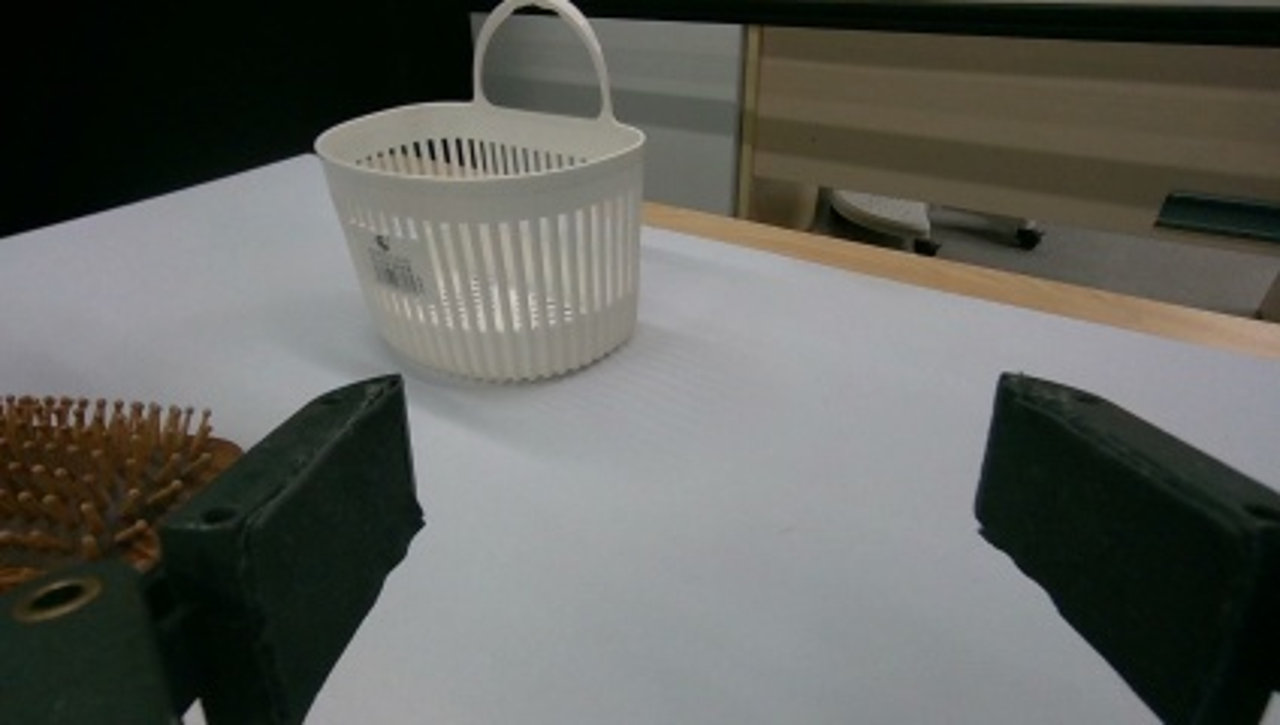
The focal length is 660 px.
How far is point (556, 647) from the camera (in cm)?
19.2
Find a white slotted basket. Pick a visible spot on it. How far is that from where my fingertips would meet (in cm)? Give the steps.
Where the fingertips would meet: pixel (690, 400), depth ≈ 11.2 cm
White slotted basket: pixel (481, 258), depth ≈ 26.7 cm
Forward = object depth - fingertip depth = 26.7 - 11.2 = 15.5 cm
Right of the fingertips ≈ -7.3 cm
Down from the fingertips ≈ -4.9 cm
Straight-line distance = sqrt(forward^2 + right^2 + down^2) = sqrt(15.5^2 + (-7.3)^2 + (-4.9)^2) = 17.8 cm
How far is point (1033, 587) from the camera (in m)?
0.206
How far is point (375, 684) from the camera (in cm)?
18.3
